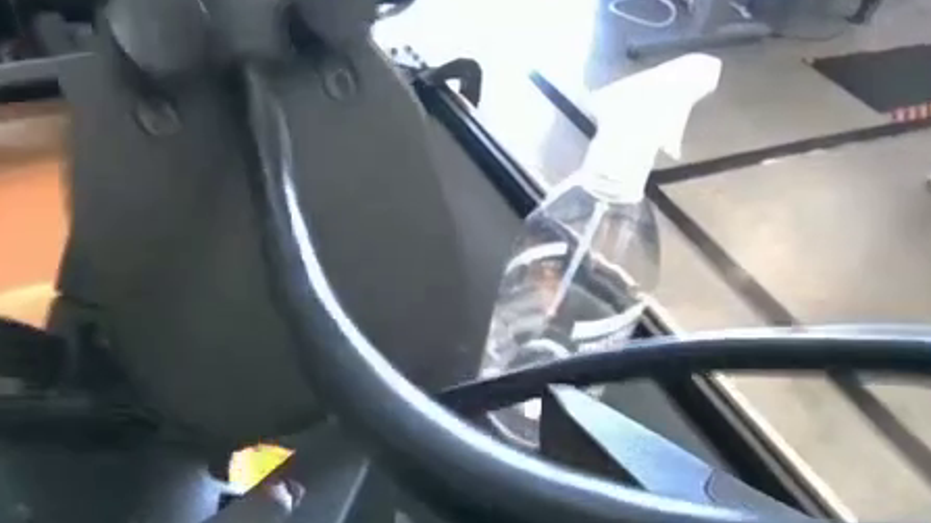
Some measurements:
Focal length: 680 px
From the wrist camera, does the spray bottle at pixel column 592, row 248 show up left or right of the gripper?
Right.
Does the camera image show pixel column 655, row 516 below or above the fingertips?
Below.
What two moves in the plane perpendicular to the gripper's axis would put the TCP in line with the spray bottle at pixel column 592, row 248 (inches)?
3.1 in right; 1.7 in down.
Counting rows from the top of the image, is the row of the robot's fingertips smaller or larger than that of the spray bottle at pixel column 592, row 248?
Larger.
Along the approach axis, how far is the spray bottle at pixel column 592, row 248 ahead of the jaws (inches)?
10.2 in.
